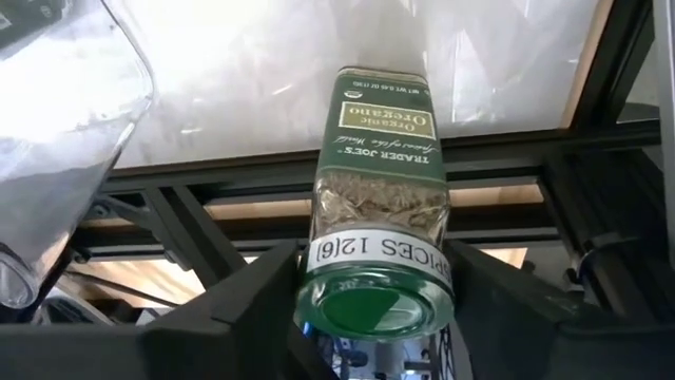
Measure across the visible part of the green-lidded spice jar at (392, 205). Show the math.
Real size ≈ 4.0 cm
Opposite edges: (313, 200), (449, 210)
Size in pixels = √((449 - 313)² + (210 - 200)²) = 136 px
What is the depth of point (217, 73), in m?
0.157
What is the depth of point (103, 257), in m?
0.247
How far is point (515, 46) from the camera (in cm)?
14.0
